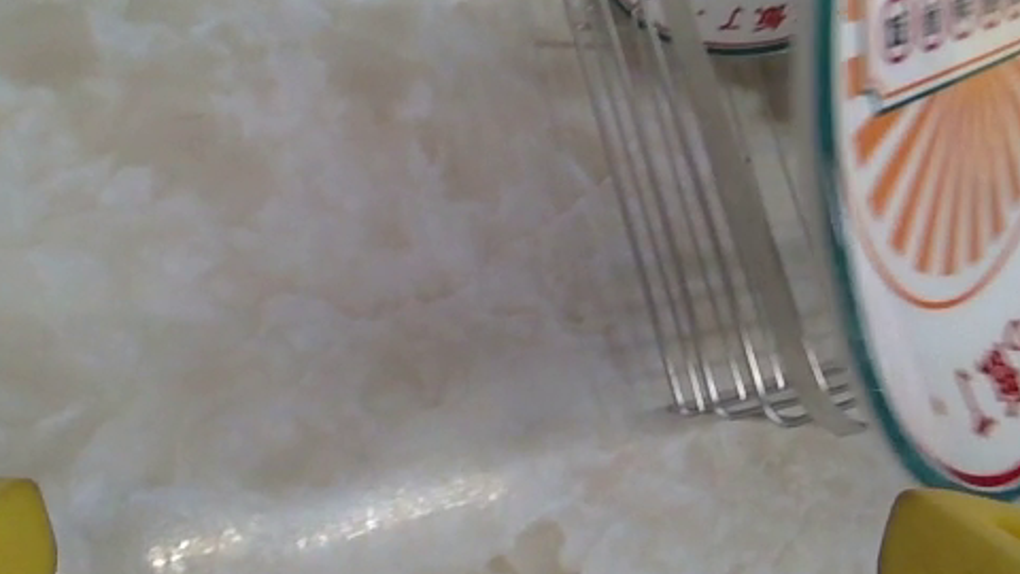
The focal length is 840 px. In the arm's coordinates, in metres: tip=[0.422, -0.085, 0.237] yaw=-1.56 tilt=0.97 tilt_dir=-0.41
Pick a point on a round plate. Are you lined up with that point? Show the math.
Round plate: at (987, 183)
Spot straight below the gripper: (117, 552)
Error right in the picture ≈ 0.135 m
Error up in the picture ≈ 0.076 m
Picture right, in the arm's axes = (cos(yaw), sin(yaw)) = (cos(-1.56), sin(-1.56)) = (0.011, -1.000)
Picture up, in the arm's axes = (-sin(yaw), cos(yaw)) = (1.000, 0.011)
Move = error right × picture right + error up × picture up = 0.135 × (0.011, -1.000) + 0.076 × (1.000, 0.011) = (0.077, -0.134) m
Target = tip + move = (0.422, -0.085) + (0.077, -0.134) = (0.499, -0.219) m
Distance to move = √(0.077² + (-0.134)²) = 0.155 m
Lined up (within 0.02 m)? 0.155 ≥ 0.02, so no
